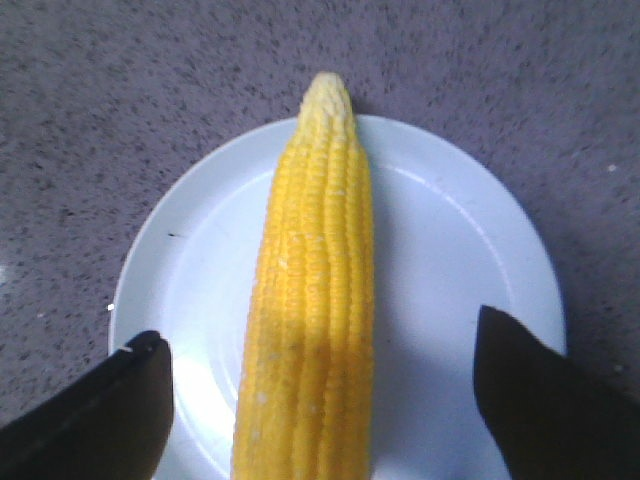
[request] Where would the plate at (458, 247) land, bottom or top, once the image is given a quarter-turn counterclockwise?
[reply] top
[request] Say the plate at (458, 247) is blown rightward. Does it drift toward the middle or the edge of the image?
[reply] the edge
